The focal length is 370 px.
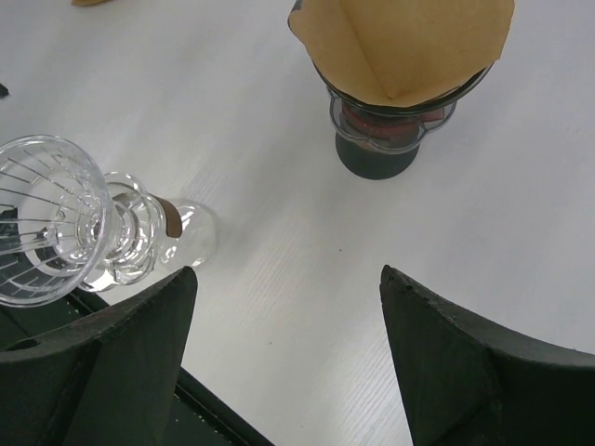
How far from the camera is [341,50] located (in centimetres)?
21.9

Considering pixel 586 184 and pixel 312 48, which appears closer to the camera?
pixel 312 48

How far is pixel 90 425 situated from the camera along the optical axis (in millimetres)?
71

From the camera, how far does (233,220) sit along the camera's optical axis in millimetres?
419

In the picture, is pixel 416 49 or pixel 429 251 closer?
pixel 416 49

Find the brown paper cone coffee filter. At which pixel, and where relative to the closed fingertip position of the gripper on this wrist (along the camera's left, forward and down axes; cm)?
[409,46], offset (-7.6, 8.3, -13.5)

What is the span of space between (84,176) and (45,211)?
49 mm

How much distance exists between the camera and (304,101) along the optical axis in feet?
1.382

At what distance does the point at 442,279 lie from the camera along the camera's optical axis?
0.377 meters

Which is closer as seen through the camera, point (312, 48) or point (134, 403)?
point (134, 403)

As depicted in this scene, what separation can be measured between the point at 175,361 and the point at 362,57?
21.9 centimetres

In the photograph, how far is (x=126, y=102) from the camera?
45.7cm

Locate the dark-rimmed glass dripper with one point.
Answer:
(376,138)

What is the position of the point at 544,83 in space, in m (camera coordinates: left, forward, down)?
(-0.263, 0.383, -0.152)

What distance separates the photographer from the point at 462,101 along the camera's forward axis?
0.393 m

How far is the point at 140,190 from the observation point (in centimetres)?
29.1

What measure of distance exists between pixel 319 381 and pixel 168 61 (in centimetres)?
42.1

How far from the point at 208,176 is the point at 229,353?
204 millimetres

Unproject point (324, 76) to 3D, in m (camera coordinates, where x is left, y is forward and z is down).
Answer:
(-0.014, 0.190, -0.078)
